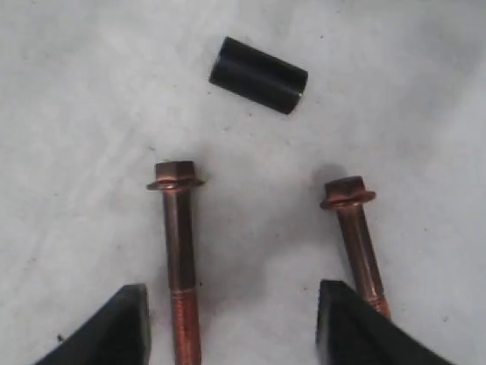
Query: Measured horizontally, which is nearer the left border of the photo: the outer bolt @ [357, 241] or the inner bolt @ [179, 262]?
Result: The inner bolt
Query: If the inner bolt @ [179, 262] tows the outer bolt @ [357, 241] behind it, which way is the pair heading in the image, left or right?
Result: Left
